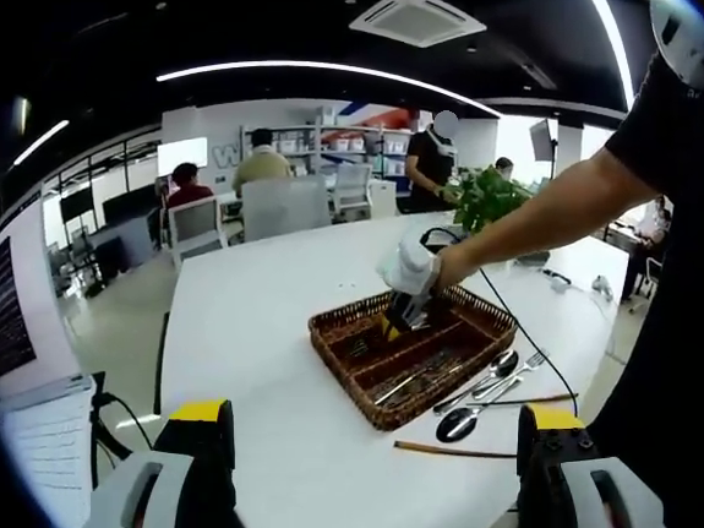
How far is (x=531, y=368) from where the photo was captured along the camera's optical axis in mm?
370

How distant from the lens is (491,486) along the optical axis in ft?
0.632

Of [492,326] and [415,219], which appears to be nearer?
[492,326]

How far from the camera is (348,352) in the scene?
0.437 meters

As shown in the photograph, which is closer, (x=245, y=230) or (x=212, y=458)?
(x=212, y=458)

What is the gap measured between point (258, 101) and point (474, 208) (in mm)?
4895

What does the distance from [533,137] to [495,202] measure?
183.5 cm

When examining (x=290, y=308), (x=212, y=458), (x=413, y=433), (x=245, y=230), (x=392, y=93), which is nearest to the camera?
(x=212, y=458)

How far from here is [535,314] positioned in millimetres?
525

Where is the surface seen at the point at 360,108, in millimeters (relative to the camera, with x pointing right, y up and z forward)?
(97, 3263, 4705)

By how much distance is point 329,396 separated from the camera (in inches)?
14.15

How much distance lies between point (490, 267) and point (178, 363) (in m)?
0.918

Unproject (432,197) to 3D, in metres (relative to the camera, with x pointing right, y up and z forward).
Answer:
(0.529, 0.447, 1.621)

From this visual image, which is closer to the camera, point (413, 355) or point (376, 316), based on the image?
point (413, 355)

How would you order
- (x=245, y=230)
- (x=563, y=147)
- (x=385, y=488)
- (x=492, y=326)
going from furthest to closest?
(x=563, y=147) → (x=245, y=230) → (x=492, y=326) → (x=385, y=488)

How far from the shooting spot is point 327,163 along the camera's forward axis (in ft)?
15.862

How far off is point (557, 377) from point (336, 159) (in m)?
5.122

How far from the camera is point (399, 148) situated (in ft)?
16.658

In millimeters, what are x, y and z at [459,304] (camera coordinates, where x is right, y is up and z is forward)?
(254, -95, 567)

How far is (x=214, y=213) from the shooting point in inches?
67.33

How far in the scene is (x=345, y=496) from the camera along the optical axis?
21.0 cm

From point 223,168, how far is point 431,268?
16.407ft

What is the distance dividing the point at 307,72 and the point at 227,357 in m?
4.953
